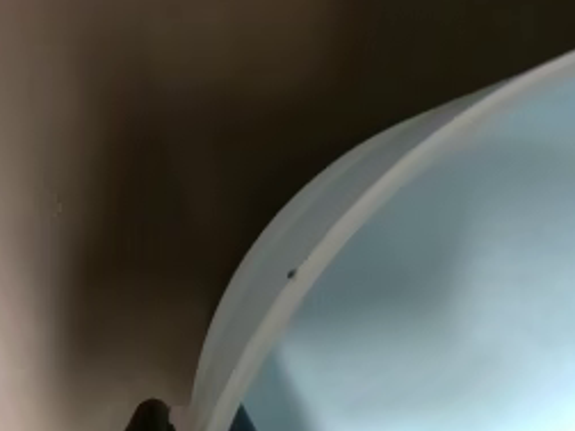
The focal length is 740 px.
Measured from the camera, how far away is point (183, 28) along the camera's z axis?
116 millimetres

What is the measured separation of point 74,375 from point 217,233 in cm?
3.4

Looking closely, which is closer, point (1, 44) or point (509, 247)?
point (1, 44)

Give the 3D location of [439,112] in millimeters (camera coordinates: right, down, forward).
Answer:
(24, -17, 124)

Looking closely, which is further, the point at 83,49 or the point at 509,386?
the point at 509,386

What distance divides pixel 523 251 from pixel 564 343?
19mm

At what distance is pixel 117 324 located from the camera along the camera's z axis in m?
0.122

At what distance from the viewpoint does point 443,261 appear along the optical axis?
0.420 feet

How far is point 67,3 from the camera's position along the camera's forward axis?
0.364ft

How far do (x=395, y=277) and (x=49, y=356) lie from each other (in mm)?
59

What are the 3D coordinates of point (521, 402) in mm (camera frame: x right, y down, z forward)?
(40, 32, 137)

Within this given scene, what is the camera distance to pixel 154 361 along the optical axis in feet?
0.407

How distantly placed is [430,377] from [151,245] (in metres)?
0.053

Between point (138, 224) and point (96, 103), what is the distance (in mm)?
21

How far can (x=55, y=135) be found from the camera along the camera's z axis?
0.373 feet

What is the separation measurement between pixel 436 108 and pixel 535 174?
0.019 meters

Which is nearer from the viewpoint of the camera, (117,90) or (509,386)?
(117,90)

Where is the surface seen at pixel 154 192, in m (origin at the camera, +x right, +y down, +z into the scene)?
(-0.022, -0.004, 0.119)

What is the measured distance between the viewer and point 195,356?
0.414 ft

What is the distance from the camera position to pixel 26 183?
0.374 ft

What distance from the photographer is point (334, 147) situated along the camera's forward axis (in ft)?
0.413
